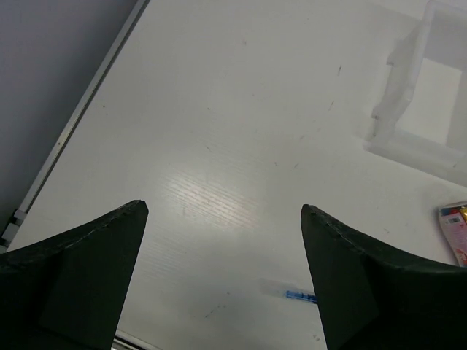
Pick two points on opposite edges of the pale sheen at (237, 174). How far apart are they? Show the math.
True size ≈ 49.8 cm
Edge pixels: (50, 174), (429, 174)
Apparent size = 429 - 50 = 379 px
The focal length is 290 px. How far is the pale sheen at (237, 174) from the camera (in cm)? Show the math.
Depth = focal length * true size / apparent size = 290 * 49.8 / 379 = 38.1 cm
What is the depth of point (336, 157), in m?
0.381
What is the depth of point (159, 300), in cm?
34.2
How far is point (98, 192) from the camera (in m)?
0.362
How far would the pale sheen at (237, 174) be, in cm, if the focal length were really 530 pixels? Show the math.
Depth = focal length * true size / apparent size = 530 * 49.8 / 379 = 69.6 cm
